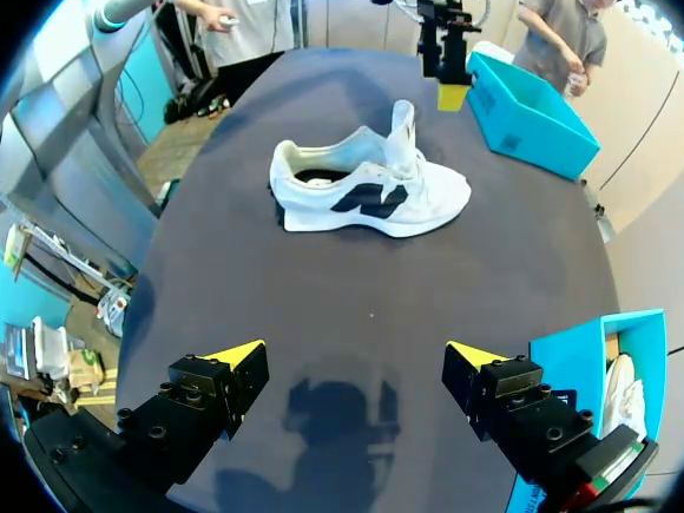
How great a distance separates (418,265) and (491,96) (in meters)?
0.464

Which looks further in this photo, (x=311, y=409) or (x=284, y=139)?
(x=284, y=139)

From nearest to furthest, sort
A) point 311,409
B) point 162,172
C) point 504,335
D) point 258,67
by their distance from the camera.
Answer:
point 311,409
point 504,335
point 258,67
point 162,172

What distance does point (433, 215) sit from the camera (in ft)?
1.072

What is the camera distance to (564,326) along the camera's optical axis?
277 mm

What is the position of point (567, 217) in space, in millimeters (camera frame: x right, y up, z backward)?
(493, 86, -372)

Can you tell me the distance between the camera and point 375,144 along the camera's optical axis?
298mm

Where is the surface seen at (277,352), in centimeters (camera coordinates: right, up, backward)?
(-8.1, -11.8, -28.5)

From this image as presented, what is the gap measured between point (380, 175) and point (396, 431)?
0.310 m

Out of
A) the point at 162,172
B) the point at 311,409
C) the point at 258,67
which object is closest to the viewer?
the point at 311,409

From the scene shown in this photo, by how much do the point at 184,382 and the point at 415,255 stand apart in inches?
12.55

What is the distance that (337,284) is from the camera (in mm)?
322

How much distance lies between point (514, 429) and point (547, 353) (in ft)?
0.997

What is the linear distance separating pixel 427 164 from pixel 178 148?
2.170 m

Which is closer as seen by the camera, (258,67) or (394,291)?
(394,291)

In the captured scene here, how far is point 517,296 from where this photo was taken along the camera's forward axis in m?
0.306

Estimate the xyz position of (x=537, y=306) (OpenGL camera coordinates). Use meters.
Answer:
(0.306, -0.079, -0.297)

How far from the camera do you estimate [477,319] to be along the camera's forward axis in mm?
296

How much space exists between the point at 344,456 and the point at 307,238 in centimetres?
29.7

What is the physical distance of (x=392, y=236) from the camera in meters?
0.351

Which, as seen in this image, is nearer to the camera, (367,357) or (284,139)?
(367,357)

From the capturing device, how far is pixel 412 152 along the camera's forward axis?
266 millimetres

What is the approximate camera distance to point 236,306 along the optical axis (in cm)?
31.0
